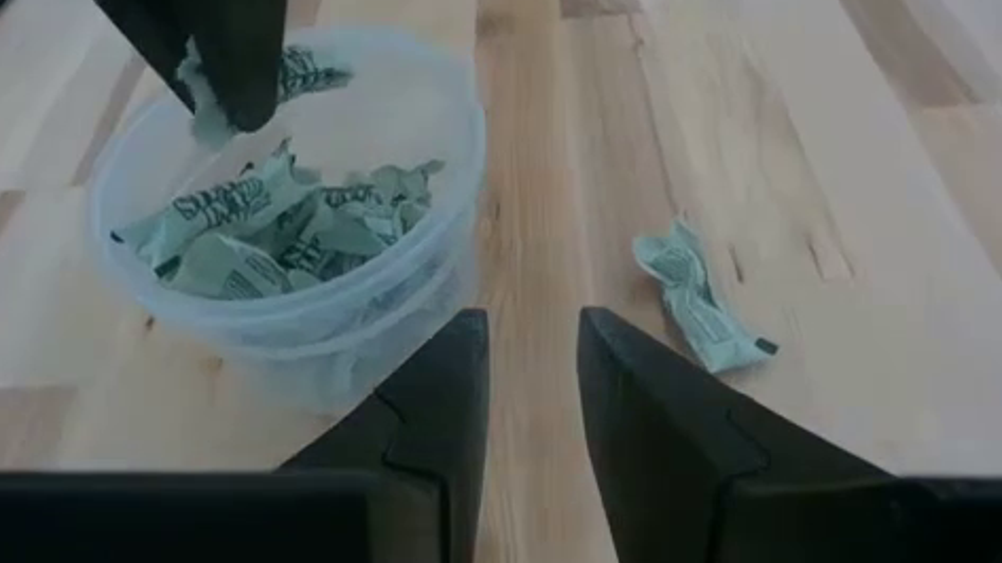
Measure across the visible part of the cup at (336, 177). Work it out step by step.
Real size ≈ 10.1 cm
Edges: (172, 325), (465, 62)
Size in the image = √((465 − 172)² + (325 − 62)²) = 394 px
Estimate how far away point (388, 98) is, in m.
0.22
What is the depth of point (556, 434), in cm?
21.1
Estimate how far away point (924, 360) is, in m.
0.21
